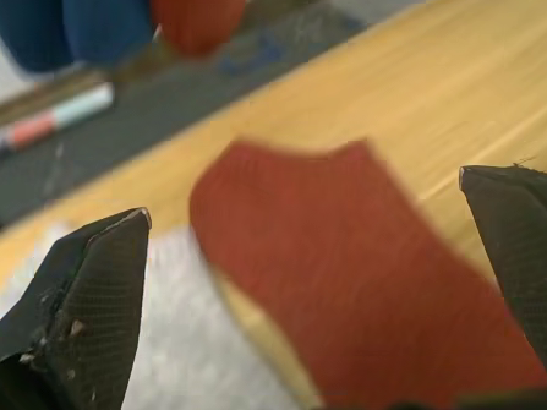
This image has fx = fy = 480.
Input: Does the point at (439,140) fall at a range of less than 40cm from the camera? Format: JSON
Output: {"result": true}
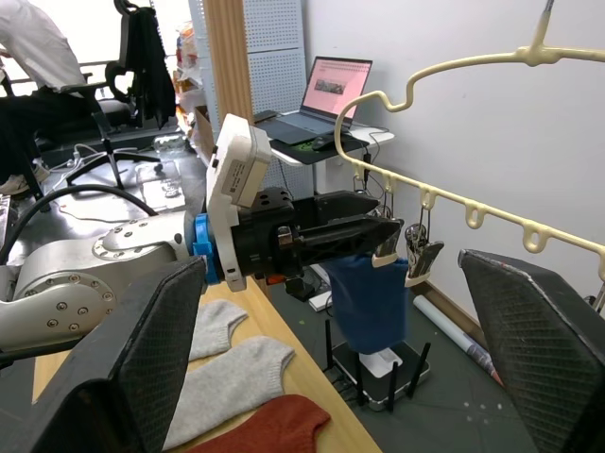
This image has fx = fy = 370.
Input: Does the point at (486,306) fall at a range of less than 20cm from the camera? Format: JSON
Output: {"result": true}
